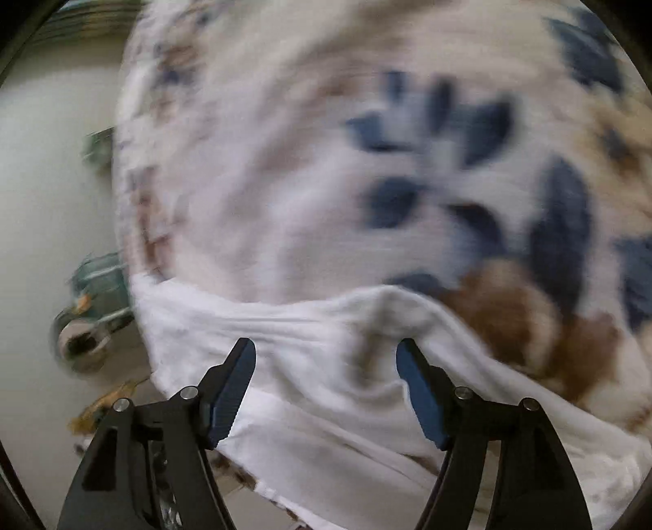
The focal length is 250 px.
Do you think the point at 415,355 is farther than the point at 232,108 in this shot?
No

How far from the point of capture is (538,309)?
0.255ft

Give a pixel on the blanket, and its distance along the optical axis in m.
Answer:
[326, 142], 0.120 m

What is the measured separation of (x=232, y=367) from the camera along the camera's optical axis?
92 millimetres

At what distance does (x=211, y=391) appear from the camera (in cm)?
7.6

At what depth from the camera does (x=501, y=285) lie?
0.284 ft

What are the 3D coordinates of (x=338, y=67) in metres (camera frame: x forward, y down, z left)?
(0.102, -0.114, -0.007)

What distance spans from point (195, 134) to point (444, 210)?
23.6cm

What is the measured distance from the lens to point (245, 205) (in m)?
0.17

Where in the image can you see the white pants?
[309, 326]

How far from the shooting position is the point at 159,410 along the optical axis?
64mm

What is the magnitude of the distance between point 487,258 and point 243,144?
173 mm

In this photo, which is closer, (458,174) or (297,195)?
(458,174)

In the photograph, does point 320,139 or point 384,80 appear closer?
point 384,80

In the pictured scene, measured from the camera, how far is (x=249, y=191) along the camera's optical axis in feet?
0.54

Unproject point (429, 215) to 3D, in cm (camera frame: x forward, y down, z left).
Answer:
(9.9, -2.6, -4.4)

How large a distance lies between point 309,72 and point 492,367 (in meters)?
0.19

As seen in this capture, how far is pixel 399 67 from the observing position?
0.279ft

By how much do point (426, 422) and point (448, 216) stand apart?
8.0 cm
